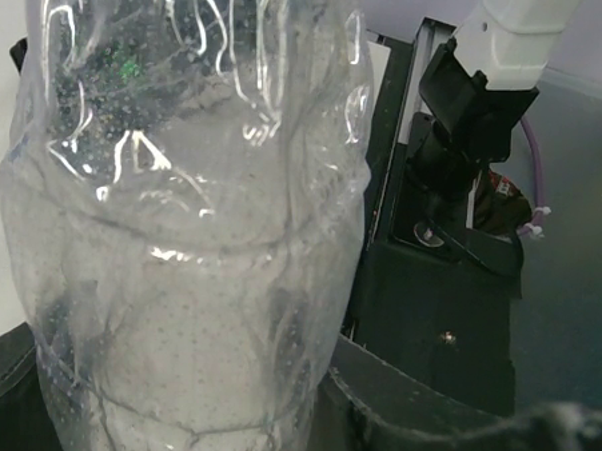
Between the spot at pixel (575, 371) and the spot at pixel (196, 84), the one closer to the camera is the spot at pixel (196, 84).
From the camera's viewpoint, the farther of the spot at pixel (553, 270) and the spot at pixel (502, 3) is the spot at pixel (553, 270).
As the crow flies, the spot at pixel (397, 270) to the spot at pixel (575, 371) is 17 cm.
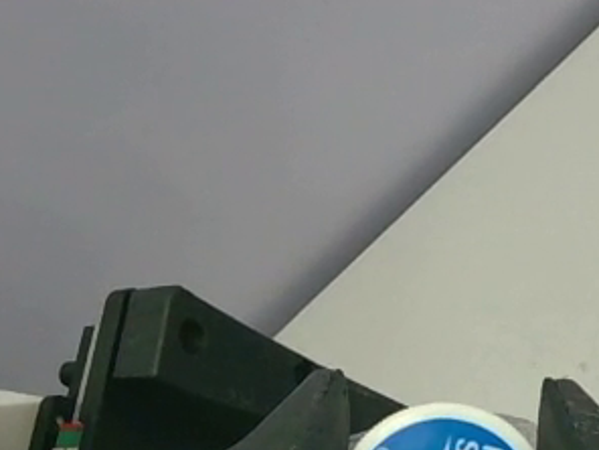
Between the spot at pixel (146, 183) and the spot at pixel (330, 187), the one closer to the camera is the spot at pixel (146, 183).
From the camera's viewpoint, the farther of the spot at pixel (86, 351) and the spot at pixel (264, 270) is the spot at pixel (264, 270).
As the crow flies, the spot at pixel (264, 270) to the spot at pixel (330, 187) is 9 cm.
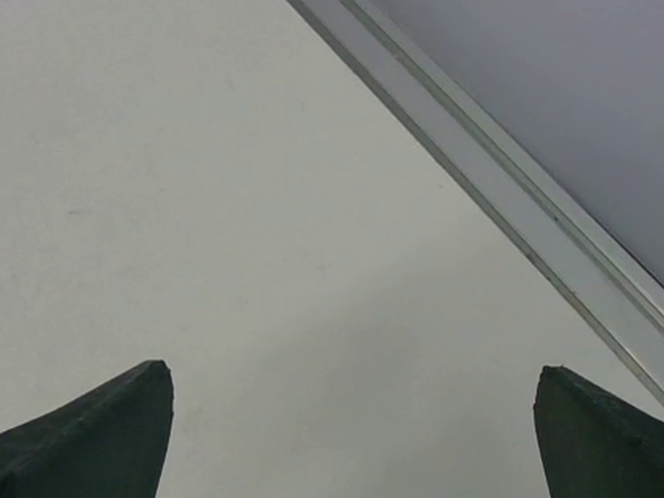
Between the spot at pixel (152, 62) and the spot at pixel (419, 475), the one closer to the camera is the spot at pixel (419, 475).
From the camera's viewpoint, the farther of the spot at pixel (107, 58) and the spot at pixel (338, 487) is the spot at pixel (107, 58).
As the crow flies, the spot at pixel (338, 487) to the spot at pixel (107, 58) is 30 cm.
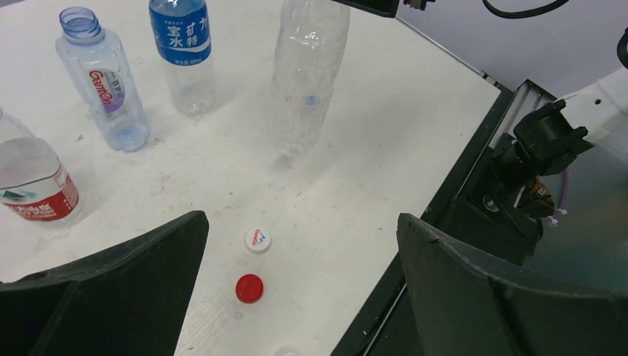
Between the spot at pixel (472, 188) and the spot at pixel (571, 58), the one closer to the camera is the spot at pixel (472, 188).
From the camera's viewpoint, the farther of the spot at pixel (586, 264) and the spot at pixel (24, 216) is the spot at pixel (586, 264).
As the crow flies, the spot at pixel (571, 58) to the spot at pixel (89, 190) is 87 cm.
